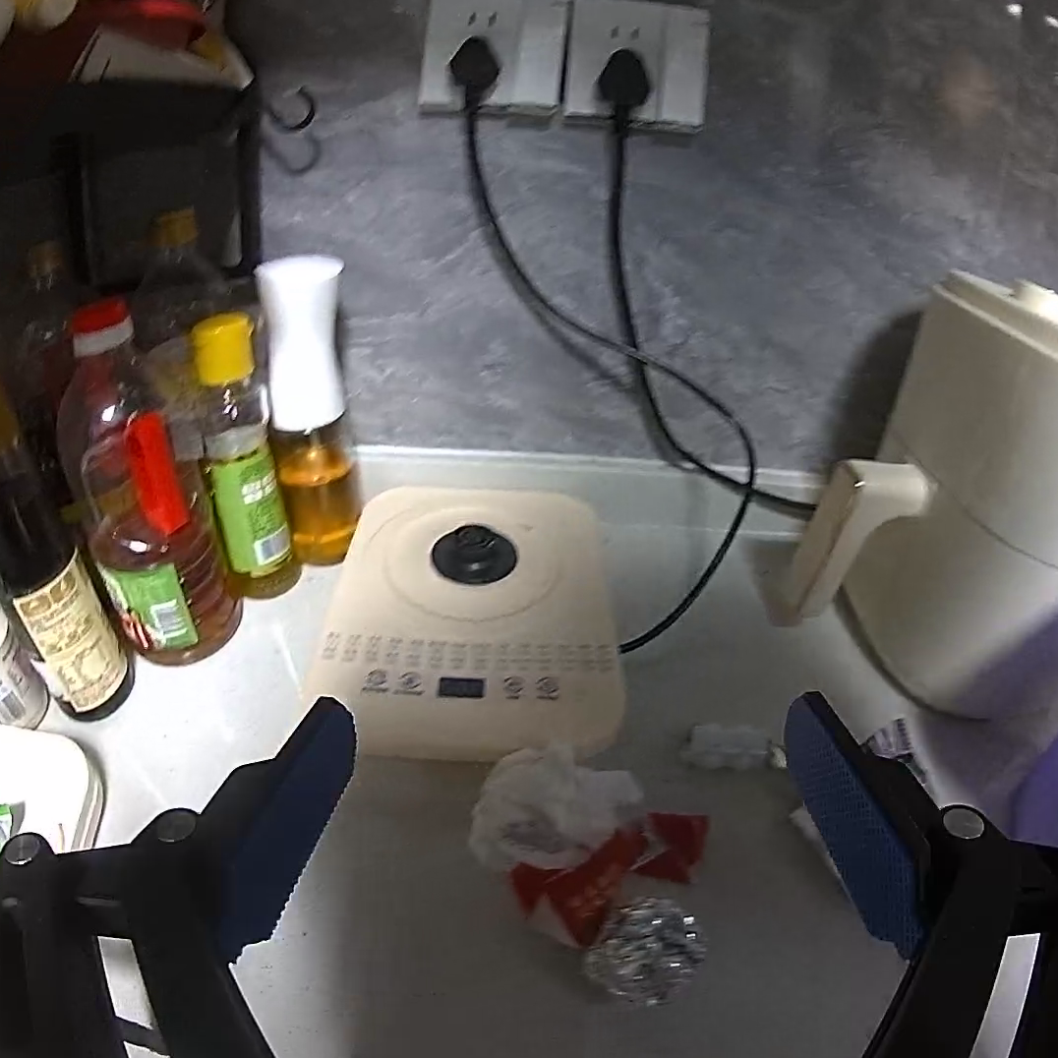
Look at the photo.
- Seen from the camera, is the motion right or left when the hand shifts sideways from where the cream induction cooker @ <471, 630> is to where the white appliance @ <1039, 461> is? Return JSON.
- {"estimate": "right"}
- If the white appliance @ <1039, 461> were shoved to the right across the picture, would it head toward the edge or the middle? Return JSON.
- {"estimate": "the edge"}
